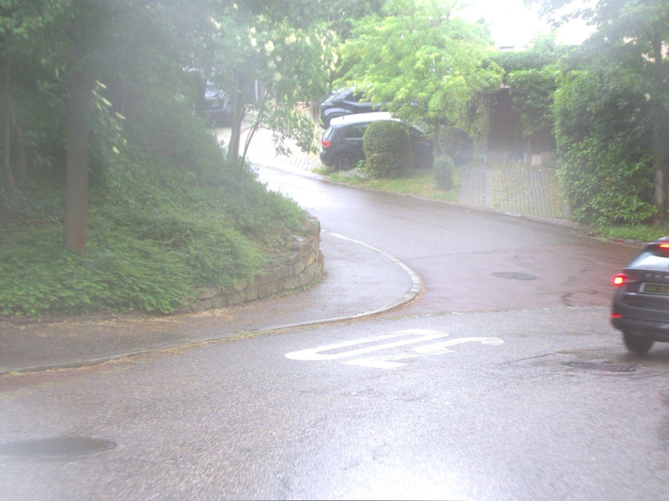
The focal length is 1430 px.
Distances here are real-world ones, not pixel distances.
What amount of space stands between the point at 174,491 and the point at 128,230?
12.5 meters

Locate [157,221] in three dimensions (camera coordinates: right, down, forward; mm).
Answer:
(-2543, -419, 20510)

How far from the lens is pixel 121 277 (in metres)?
17.4

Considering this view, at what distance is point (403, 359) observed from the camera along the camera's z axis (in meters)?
15.4

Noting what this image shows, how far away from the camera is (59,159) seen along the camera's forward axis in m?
20.6

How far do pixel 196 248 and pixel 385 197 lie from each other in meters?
16.3

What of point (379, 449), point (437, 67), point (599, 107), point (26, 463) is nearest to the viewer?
point (26, 463)

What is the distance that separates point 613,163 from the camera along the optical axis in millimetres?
31948

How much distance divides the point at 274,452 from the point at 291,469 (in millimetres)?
577

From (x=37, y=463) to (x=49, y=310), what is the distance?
7.52 metres

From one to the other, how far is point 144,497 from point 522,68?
109 ft

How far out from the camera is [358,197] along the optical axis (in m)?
35.4

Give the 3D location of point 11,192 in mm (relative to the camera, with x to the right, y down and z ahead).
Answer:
(-4441, -794, 19658)

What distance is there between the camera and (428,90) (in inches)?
1418

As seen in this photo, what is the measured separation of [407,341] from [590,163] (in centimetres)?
1632

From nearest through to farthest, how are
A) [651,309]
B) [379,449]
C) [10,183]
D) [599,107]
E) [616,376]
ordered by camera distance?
[379,449] < [616,376] < [651,309] < [10,183] < [599,107]

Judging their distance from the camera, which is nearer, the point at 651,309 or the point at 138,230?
the point at 651,309

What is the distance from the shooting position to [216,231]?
66.2 feet

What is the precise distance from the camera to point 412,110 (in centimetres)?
3940

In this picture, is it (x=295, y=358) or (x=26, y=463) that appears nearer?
(x=26, y=463)

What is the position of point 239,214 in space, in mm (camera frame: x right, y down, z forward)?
(-1501, -568, 22751)

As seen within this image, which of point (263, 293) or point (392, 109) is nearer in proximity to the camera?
point (263, 293)

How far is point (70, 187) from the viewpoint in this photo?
20.4 meters
